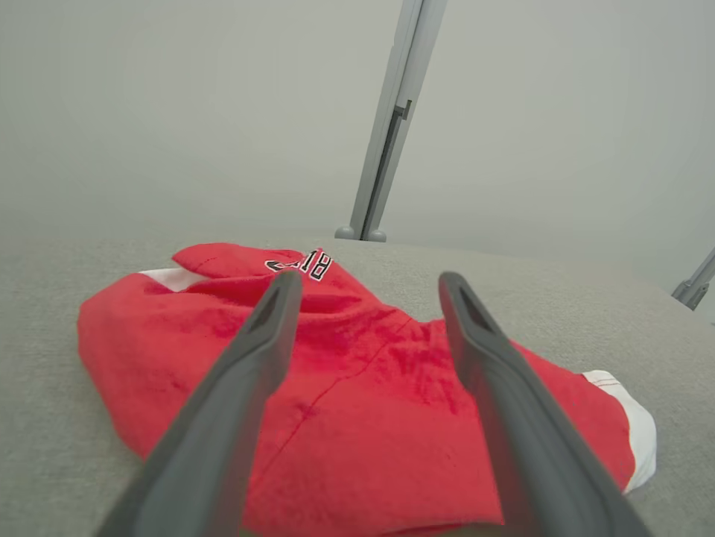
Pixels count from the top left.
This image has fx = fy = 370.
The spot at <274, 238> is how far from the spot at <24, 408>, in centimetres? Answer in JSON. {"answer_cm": 25.5}
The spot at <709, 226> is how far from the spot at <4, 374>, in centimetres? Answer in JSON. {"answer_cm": 135.3}
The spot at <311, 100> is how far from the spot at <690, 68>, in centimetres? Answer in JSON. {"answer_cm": 76.4}
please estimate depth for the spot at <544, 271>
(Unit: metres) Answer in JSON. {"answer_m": 0.484}
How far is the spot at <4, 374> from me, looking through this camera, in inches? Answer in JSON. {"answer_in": 8.0}
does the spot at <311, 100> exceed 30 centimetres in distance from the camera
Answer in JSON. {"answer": true}
